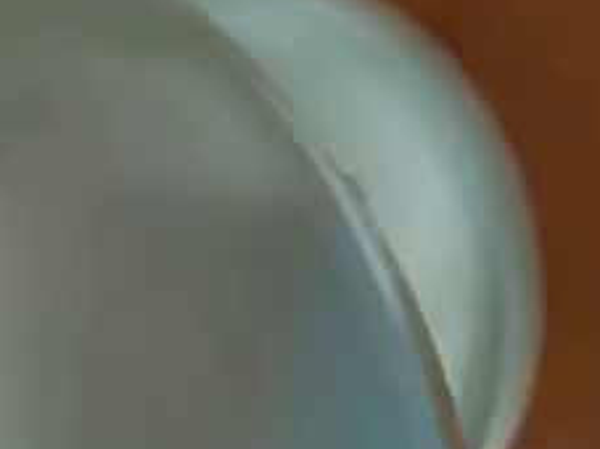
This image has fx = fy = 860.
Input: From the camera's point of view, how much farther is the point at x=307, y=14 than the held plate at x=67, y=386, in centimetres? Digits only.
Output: 12.1
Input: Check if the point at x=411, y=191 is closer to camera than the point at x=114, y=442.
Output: No.
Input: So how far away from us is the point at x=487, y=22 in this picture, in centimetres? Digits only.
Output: 25.4
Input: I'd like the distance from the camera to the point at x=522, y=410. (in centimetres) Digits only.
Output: 22.7
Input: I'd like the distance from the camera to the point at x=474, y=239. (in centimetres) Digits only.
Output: 22.9
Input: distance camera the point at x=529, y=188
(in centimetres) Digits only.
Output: 23.9
